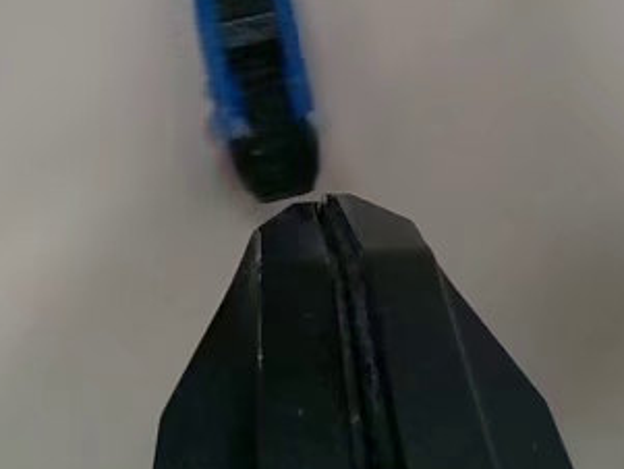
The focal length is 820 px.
What depth does the camera see the spot at (x=386, y=310) at? (in inches) Answer in JSON. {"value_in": 2.7}
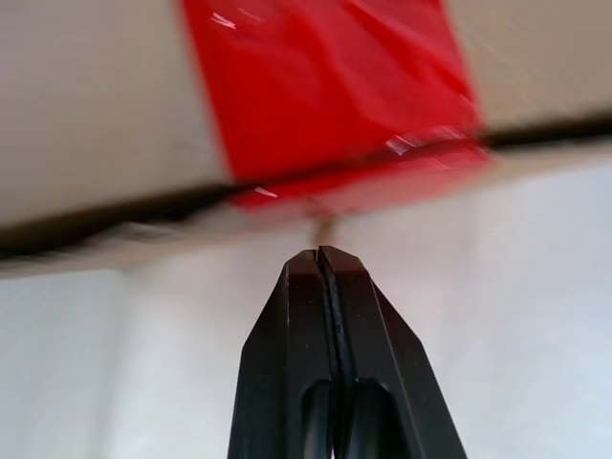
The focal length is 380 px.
What depth does the camera see the spot at (x=350, y=373) at? (in inches) Answer in JSON. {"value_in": 2.3}
